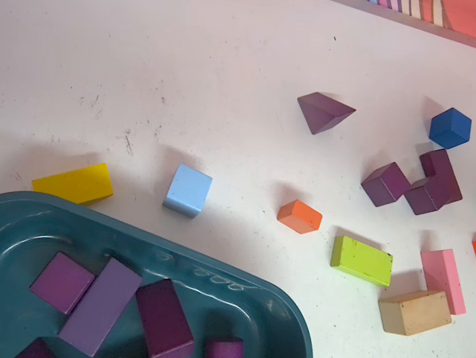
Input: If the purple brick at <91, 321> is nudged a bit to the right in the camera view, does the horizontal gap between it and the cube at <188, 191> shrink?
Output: yes
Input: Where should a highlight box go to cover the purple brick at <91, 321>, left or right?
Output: left
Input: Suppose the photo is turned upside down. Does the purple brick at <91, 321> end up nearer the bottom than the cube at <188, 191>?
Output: no
